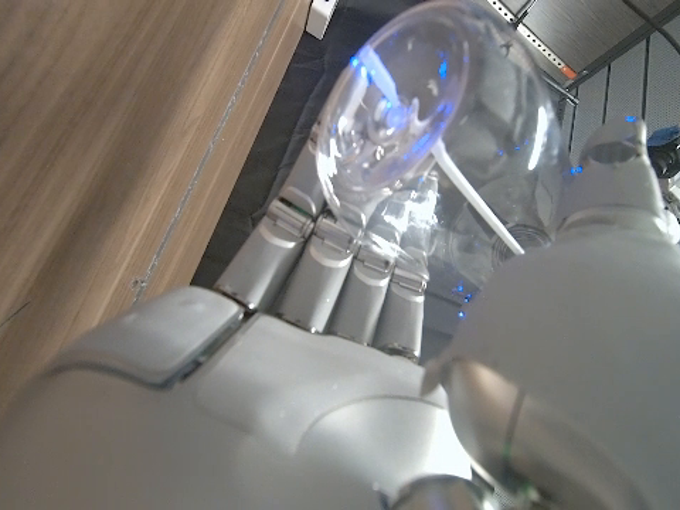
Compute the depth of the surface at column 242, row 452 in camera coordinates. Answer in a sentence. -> The surface at column 242, row 452 has a depth from the camera of 55 mm.
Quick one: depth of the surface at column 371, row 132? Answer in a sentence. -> The estimated depth of the surface at column 371, row 132 from the camera is 107 mm.
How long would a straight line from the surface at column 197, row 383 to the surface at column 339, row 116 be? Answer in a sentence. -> The distance separating the surface at column 197, row 383 and the surface at column 339, row 116 is roughly 84 mm.
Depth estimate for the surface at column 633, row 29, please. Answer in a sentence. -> Seen from the camera, the surface at column 633, row 29 lies at a depth of 1962 mm.
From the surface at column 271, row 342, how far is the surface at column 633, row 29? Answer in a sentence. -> A string stretched from the surface at column 271, row 342 to the surface at column 633, row 29 would measure 3073 mm.
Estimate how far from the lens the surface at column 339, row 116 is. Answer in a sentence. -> From where the picture was taken, the surface at column 339, row 116 is about 108 mm away.
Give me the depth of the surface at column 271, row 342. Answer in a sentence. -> The estimated depth of the surface at column 271, row 342 from the camera is 75 mm.
